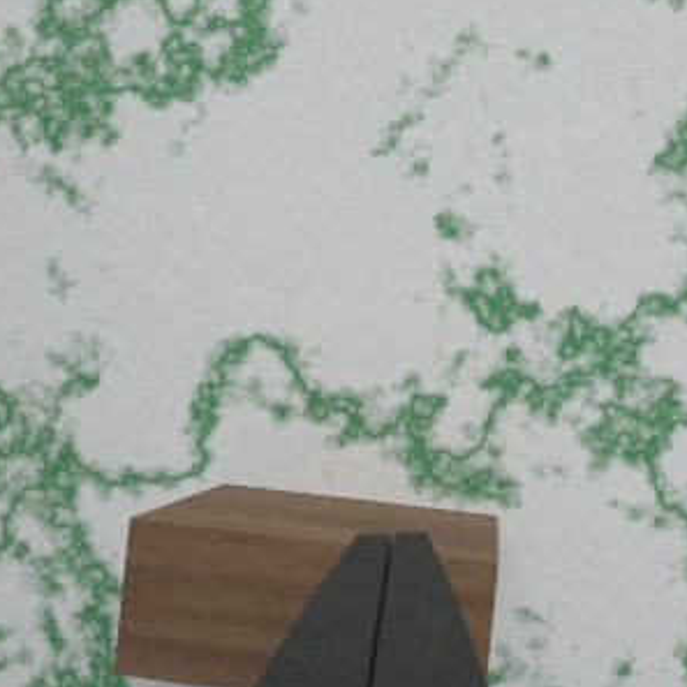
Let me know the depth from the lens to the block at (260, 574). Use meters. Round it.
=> Roughly 0.16 m.
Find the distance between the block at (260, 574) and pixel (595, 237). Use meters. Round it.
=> Roughly 0.14 m.
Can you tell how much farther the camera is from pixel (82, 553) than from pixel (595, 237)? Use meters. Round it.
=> Roughly 0.03 m.
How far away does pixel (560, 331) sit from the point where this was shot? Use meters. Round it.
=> Roughly 0.20 m.
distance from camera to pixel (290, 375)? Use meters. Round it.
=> Roughly 0.22 m.
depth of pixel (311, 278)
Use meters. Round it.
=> Roughly 0.22 m.
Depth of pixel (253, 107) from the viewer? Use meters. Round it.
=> Roughly 0.22 m.
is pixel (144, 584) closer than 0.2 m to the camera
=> Yes.
